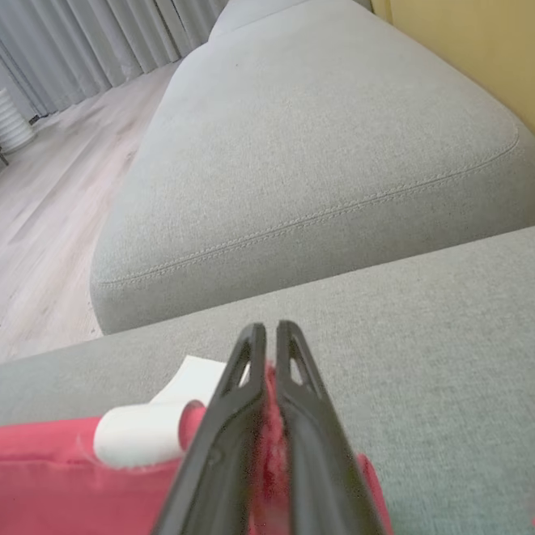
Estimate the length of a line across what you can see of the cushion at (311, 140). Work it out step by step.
Actual span ≈ 49.9 cm
Edge pixels: (119, 190), (489, 95)
Apparent span = √((489 - 119)² + (190 - 95)²) = 382 px
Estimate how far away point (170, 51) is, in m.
3.08
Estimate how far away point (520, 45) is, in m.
0.43
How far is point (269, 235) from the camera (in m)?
0.42
